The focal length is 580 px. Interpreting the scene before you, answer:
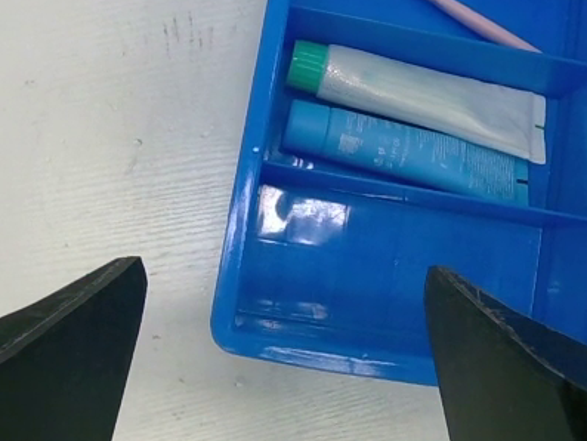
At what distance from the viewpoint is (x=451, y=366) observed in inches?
4.82

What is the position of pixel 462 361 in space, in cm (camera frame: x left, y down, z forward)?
(-3.3, 2.8, 11.5)

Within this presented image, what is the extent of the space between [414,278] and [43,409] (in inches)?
11.04

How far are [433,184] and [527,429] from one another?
0.26m

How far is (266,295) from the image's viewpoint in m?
0.34

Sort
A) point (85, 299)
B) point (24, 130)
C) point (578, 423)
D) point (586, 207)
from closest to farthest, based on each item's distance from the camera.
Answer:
point (578, 423) < point (85, 299) < point (586, 207) < point (24, 130)

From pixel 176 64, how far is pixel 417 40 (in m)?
0.14

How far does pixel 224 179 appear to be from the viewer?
34.9 centimetres

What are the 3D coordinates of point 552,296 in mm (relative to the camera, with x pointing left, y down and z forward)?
(-150, 44, 336)

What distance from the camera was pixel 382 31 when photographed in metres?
0.31

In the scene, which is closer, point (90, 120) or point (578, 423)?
point (578, 423)

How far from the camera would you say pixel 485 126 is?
1.099 feet

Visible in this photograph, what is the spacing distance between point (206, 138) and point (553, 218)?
204mm

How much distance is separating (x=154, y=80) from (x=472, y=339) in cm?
28.8

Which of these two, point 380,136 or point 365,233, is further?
point 365,233

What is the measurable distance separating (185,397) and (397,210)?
16.6cm

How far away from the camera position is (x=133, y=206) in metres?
0.34

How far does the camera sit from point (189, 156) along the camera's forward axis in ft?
1.14

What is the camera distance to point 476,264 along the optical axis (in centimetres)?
35.5

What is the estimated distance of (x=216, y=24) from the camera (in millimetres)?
353

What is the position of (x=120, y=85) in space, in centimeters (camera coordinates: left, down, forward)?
(10.3, -8.1, 34.7)

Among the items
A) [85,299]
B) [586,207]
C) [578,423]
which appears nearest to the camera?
[578,423]

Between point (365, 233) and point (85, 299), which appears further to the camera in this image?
point (365, 233)
